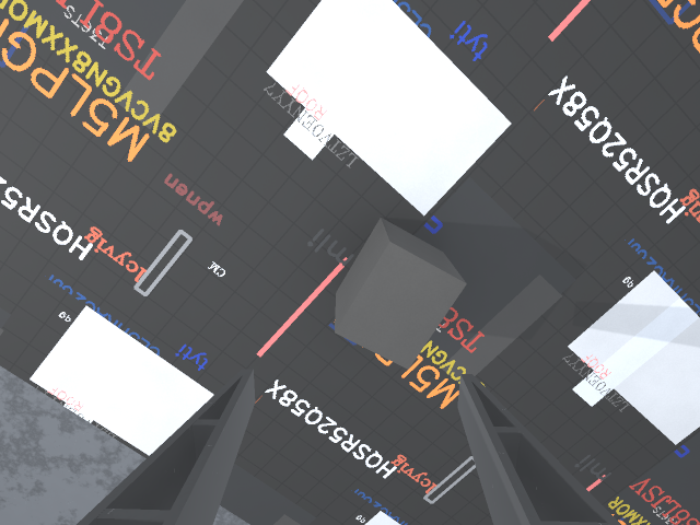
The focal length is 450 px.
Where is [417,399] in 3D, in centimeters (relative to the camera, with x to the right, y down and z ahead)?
(3.6, 7.4, 24.5)

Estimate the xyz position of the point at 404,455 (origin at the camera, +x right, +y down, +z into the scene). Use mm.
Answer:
(31, 109, 256)

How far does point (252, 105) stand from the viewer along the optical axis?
198mm

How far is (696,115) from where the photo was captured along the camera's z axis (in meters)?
0.202

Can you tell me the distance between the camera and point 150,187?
0.684ft

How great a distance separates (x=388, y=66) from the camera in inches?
7.64

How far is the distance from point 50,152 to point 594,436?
1.026 feet

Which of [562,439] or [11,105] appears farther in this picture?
[562,439]

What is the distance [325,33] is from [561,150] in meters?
0.117

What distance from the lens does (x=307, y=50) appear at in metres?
0.192

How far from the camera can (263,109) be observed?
0.652 ft

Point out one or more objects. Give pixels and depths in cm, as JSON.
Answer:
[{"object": "block", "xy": [396, 294], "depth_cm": 17.9}]

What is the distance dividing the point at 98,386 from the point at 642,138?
0.964 feet

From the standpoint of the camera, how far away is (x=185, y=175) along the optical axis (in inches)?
8.15

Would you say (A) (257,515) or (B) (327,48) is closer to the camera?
(B) (327,48)

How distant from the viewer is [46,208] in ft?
0.691

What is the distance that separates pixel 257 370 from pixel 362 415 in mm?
62

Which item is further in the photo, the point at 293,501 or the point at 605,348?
the point at 293,501
